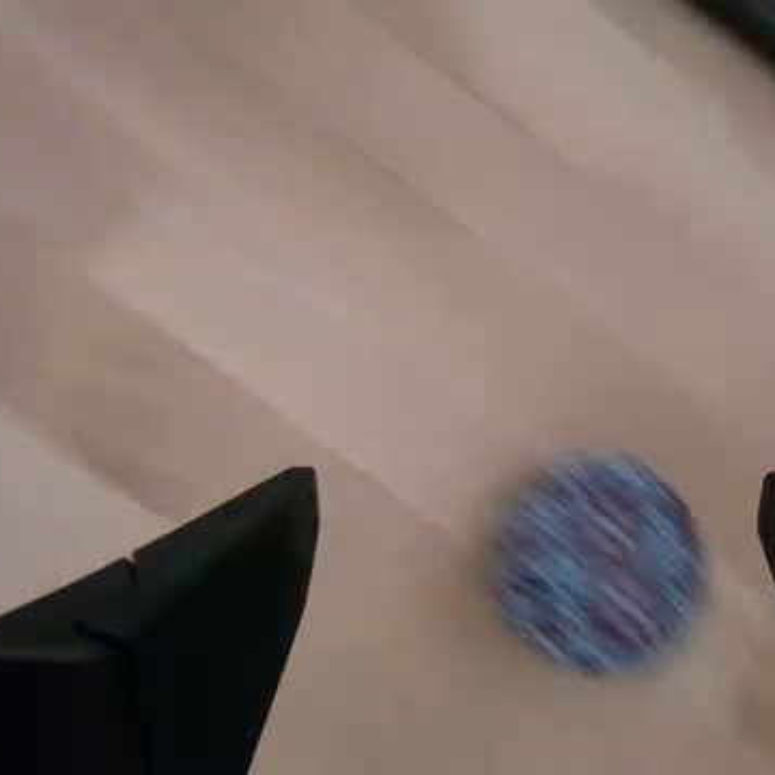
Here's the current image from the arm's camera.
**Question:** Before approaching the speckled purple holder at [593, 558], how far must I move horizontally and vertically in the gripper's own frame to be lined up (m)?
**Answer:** Right: 0.023 m, then down: 0.066 m.

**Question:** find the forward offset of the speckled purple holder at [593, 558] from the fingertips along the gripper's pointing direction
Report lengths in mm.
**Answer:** 81 mm.

